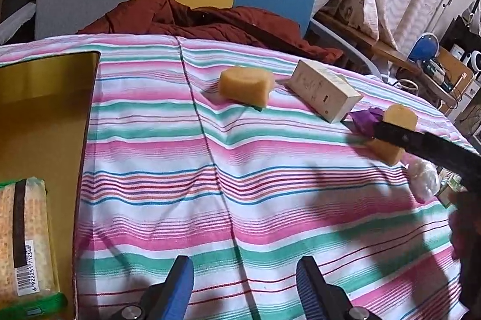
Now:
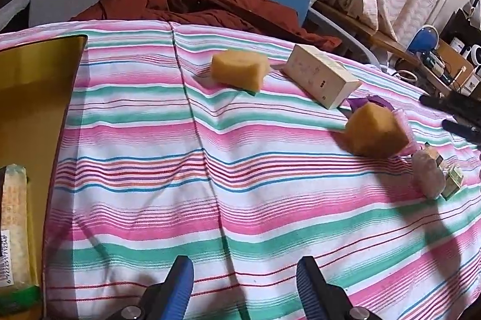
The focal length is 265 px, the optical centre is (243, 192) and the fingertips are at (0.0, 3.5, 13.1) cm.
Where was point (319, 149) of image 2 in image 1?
[323, 163]
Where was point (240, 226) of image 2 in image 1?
[251, 237]
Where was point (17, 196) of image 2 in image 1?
[38, 207]
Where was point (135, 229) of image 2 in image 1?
[153, 240]
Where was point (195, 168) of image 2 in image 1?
[207, 183]
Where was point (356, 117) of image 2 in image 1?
[358, 130]
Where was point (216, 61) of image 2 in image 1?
[223, 78]
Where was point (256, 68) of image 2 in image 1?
[262, 84]
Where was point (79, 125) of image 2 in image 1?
[94, 139]
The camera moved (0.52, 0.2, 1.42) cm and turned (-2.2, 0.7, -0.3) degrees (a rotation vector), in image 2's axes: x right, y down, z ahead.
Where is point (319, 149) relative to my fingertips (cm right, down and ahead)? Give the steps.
Match in image 1: (323, 163)
Lens distortion: small
With the camera's turn undone = (323, 163) rotated by (2.2, -0.7, 0.3) degrees = (320, 153)
Parallax in y = 153 - 149 = 4 px, too small to triangulate
Depth by eye: about 27.1 cm
Right of the camera: about 8.0 cm
Down from the camera: about -4.5 cm
From the fingertips = (right, down, depth) - fingertips = (8.0, -4.5, 27.1) - (0.0, 3.5, 13.1) = (8.0, -8.0, 14.0) cm
Between the fingers? no
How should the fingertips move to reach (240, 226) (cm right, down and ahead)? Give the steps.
Match in image 1: (251, 237)
Lens distortion: small
With the camera's turn undone = (251, 237) rotated by (2.2, -0.7, 0.3) degrees = (248, 227)
Parallax in x = 248 - 240 = 8 px, too small to triangulate
Depth by eye: about 18.3 cm
Right of the camera = (x - centre x) * depth / focal length = (240 - 243) * 18.3 / 265 = -0.2 cm
Down from the camera = (y - centre y) * depth / focal length = (226 - 192) * 18.3 / 265 = 2.3 cm
From the fingertips = (right, down, depth) - fingertips = (-0.2, 2.3, 18.3) - (0.0, 3.5, 13.1) = (-0.2, -1.2, 5.2) cm
Between the fingers? no
